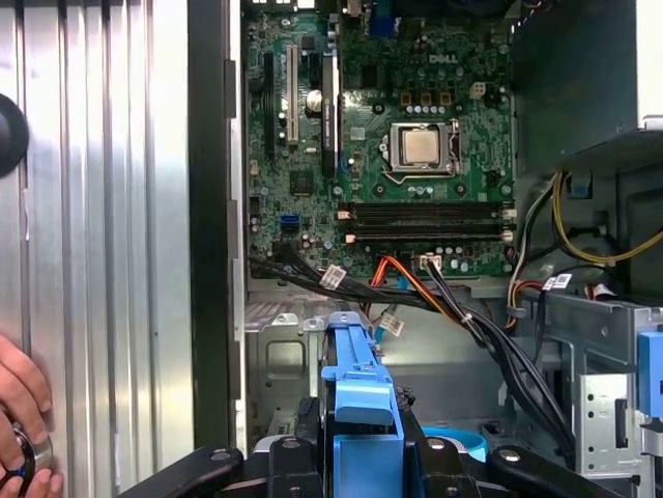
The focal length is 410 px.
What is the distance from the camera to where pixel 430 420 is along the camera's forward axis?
39.4 centimetres

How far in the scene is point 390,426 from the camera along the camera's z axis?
0.124 meters

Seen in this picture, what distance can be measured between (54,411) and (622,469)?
456 mm

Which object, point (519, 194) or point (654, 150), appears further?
point (519, 194)

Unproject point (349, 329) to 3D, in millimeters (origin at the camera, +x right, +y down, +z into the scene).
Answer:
(9, 38, 205)

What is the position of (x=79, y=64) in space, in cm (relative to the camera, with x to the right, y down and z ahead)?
(-24.0, -17.9, 38.5)

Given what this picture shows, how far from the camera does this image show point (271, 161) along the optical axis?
372 mm

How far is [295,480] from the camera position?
0.091 meters

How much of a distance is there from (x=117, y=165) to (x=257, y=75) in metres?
0.157

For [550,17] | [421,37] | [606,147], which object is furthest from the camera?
[421,37]

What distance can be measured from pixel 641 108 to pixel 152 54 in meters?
0.398

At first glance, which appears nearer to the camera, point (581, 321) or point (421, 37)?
point (581, 321)

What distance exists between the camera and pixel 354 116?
1.232 ft

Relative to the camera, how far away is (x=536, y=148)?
354mm

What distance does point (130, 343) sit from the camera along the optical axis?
386mm

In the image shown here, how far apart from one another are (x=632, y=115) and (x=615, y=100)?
1.9 centimetres

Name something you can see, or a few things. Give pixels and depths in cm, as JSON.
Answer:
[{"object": "slatted metal tabletop", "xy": [105, 208], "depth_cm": 38.5}]

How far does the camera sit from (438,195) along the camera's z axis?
1.237 ft
